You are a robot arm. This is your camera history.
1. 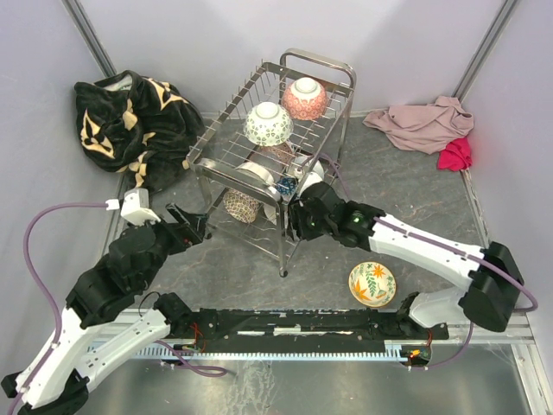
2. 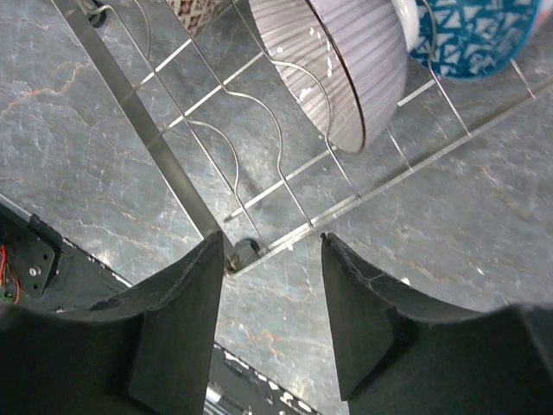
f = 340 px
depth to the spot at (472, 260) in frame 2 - 25.6cm
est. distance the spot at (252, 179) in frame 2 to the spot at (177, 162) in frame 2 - 7.5cm
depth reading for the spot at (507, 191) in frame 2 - 24.3cm
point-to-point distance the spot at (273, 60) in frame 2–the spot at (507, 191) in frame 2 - 19.2cm
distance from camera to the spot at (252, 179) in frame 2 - 29.4cm
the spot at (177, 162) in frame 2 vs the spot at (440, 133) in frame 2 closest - the spot at (440, 133) in frame 2
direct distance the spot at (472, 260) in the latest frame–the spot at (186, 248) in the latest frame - 24.5cm
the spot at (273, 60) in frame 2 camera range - 22.8cm
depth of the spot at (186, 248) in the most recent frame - 32.1cm
